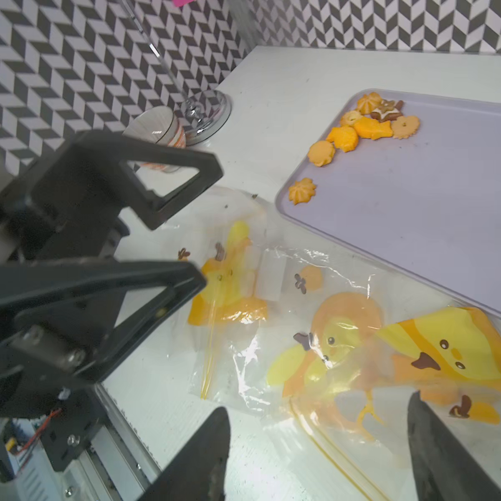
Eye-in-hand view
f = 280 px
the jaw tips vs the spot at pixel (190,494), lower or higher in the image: higher
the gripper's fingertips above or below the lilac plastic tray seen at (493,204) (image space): below
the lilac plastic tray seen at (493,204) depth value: 32.6 cm
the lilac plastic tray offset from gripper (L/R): right by 23.1 cm
